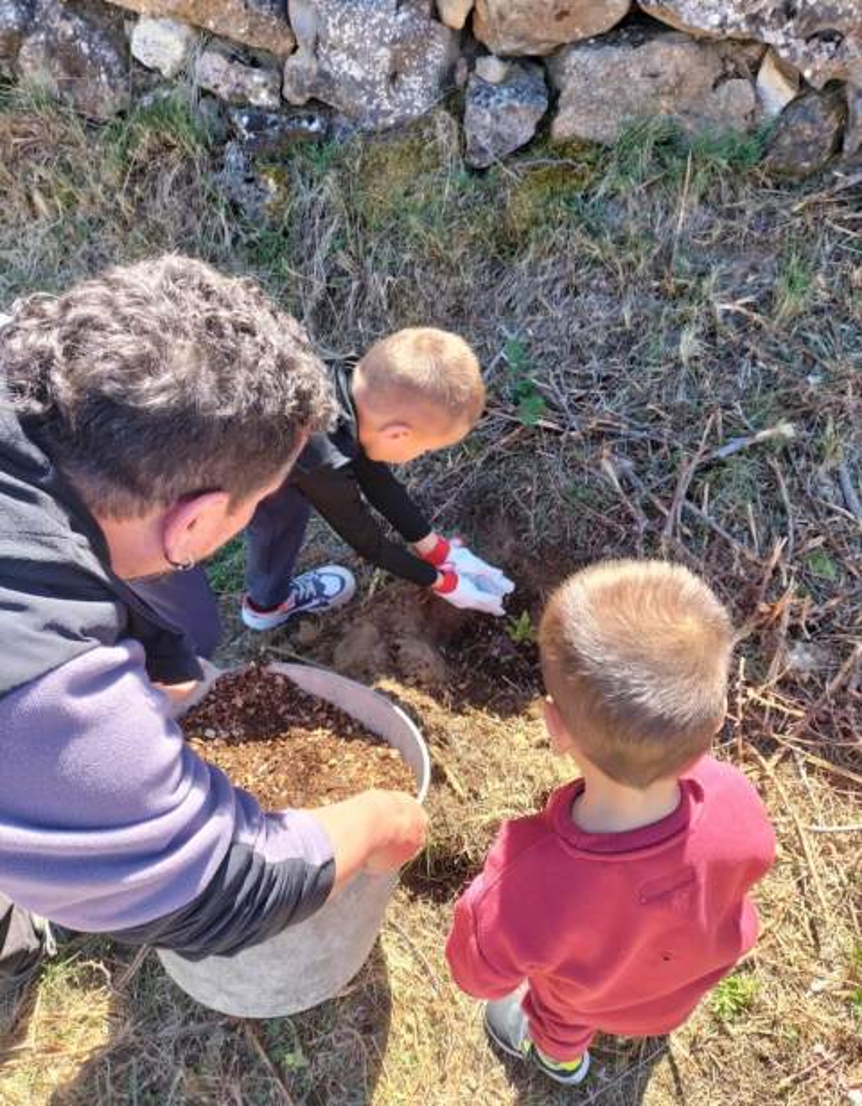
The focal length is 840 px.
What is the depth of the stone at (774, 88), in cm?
240.8
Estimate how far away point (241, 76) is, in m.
2.633
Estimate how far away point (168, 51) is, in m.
2.674
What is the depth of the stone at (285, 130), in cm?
266.4
